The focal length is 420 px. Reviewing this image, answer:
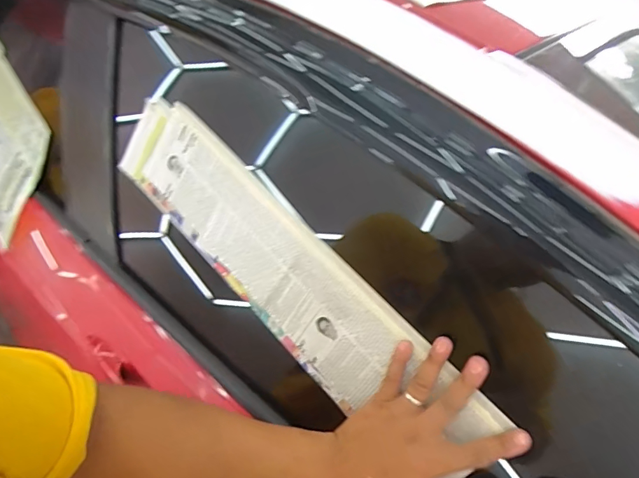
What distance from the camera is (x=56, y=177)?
903mm

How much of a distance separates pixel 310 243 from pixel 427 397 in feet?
0.644

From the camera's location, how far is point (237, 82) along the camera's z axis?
4.830ft

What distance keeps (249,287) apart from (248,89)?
1121mm

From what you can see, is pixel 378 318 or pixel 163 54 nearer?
pixel 378 318

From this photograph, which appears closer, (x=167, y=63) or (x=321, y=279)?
(x=321, y=279)

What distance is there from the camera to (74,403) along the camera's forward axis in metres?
0.331

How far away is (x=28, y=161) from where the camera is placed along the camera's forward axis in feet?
3.040

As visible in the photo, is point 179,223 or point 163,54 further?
point 163,54

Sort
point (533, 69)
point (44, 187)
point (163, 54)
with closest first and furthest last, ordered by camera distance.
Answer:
point (533, 69) → point (44, 187) → point (163, 54)

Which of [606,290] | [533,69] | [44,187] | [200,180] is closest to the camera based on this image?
[533,69]

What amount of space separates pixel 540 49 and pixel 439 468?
0.436 meters

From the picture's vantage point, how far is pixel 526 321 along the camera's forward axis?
29.38 inches

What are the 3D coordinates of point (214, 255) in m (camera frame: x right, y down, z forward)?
(-0.142, 0.022, 0.568)

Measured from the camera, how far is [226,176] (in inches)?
20.93

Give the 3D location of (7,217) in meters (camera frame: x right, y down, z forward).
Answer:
(-0.724, -0.049, 0.979)

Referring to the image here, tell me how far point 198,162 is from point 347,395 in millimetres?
351

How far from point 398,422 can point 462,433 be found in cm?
5.8

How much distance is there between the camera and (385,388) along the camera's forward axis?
0.418 m

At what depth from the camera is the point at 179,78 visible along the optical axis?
1554 mm

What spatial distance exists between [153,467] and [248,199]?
296mm

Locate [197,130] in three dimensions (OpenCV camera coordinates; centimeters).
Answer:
(-16.5, -14.7, 57.3)

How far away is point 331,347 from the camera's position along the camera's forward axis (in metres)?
0.470
